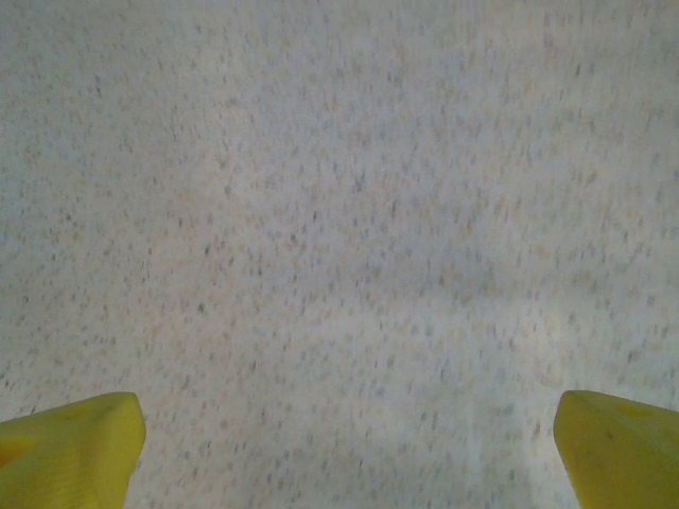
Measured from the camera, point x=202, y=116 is 25 cm away.
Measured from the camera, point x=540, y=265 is 19 cm away.
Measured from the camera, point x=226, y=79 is 26 cm away.
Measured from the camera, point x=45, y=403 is 21 cm away.
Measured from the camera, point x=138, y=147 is 26 cm away.
